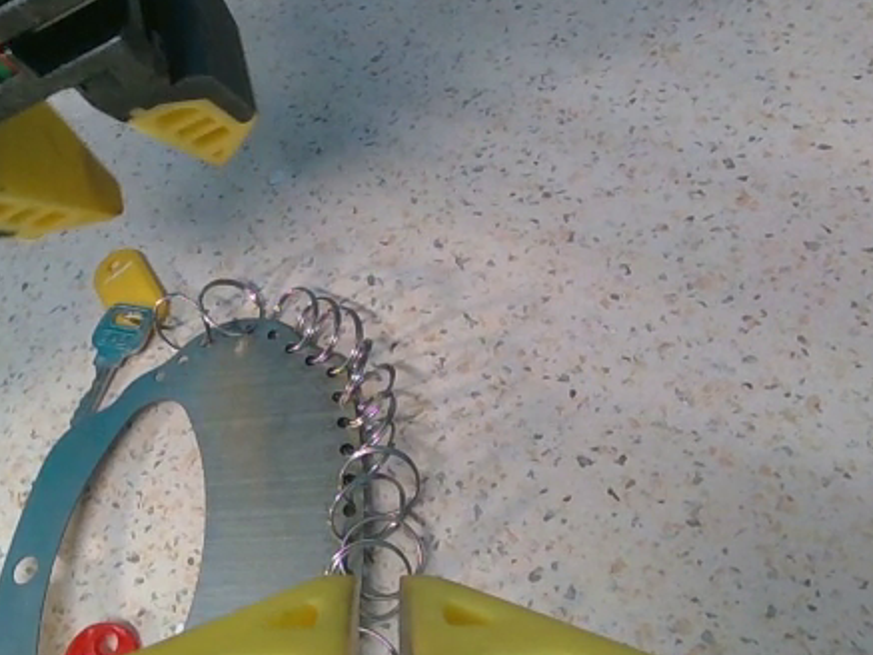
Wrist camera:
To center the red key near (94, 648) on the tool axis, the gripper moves 3.2 inches to the left and 4.4 inches down.
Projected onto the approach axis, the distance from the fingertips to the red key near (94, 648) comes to 3.7 inches.
